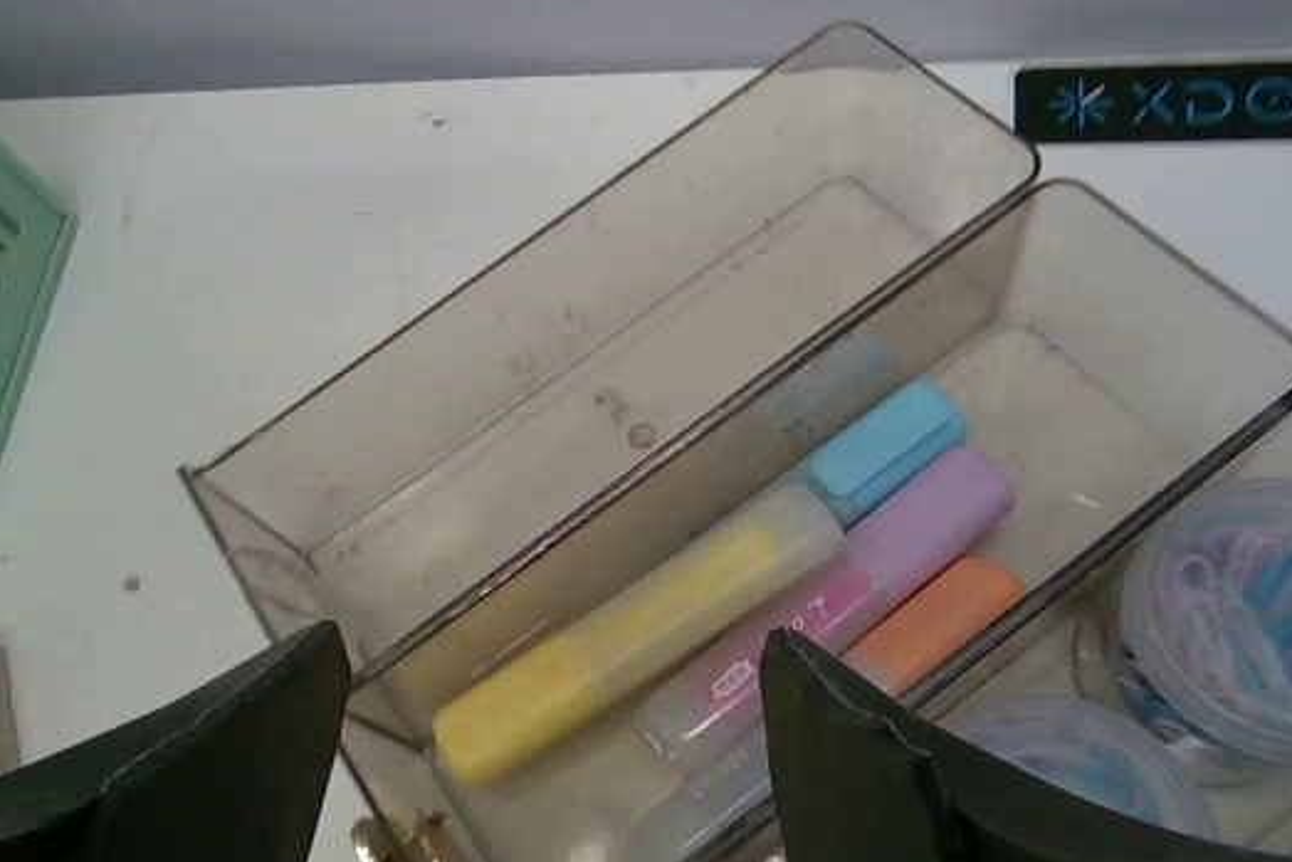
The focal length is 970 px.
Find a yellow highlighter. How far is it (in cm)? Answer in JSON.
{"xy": [527, 705], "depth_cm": 25.3}
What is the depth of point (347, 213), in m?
0.366
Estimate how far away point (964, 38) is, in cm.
33.3
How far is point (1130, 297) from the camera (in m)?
0.247
